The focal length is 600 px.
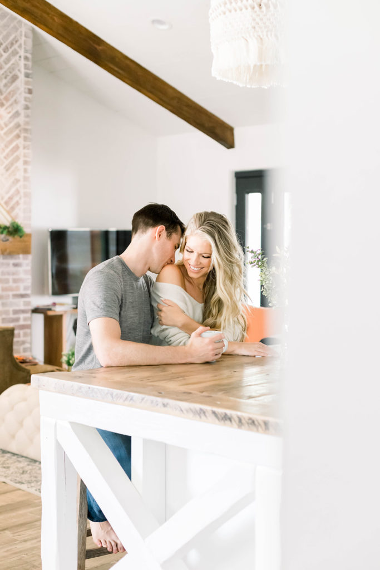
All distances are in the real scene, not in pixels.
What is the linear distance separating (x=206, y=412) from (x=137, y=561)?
15.7 inches

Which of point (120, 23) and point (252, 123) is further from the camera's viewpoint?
point (252, 123)

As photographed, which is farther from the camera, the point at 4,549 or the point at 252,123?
the point at 252,123

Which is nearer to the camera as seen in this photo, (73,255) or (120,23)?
(120,23)

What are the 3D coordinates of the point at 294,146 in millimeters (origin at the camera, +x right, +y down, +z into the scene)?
(119, -159, 688)

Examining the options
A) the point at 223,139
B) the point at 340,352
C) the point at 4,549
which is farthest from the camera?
the point at 223,139

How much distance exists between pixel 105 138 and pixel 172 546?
634cm

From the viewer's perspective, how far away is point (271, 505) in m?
1.07

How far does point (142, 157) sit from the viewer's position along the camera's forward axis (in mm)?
7582

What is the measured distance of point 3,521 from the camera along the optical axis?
2699mm

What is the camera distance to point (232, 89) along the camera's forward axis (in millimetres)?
6160

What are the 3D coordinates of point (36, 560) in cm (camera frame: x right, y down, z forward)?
(-59, 106, 231)

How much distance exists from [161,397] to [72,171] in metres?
5.76

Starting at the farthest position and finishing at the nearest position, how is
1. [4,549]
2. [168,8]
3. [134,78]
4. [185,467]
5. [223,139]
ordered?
[223,139] > [134,78] > [168,8] > [4,549] > [185,467]

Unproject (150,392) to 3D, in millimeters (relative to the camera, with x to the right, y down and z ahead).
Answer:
(-83, 225, 1261)

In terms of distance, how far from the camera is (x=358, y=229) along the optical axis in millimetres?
654

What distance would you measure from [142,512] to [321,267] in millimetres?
901

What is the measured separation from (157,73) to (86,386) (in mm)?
5301

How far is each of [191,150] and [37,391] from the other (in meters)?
4.59

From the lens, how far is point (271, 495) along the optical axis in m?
1.06

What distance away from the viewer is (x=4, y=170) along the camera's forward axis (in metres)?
5.67

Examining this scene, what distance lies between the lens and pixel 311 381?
684 mm

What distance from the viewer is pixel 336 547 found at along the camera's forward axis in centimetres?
68
